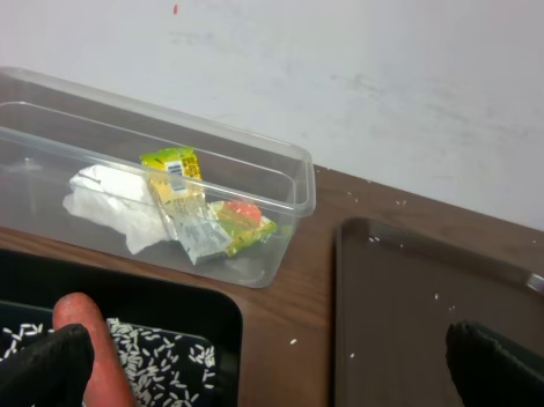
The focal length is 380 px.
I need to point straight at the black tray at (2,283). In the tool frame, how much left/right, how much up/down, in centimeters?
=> Left by 18.4 cm, down by 8.7 cm.
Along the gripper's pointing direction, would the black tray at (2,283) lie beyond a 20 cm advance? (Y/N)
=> N.
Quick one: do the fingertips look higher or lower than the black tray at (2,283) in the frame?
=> Lower.
